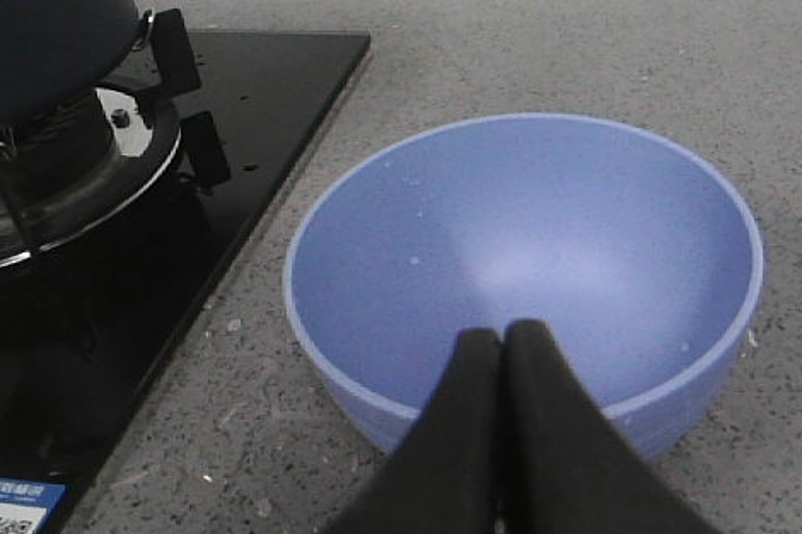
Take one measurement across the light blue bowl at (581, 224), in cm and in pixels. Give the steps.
Physical span ≈ 14.1 cm
Edge pixels: (285, 277), (758, 289)
Span in pixels = √((758 − 285)² + (289 − 277)²) = 473 px
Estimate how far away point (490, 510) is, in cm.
7.4
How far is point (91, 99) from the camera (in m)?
0.415
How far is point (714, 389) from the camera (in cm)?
23.2
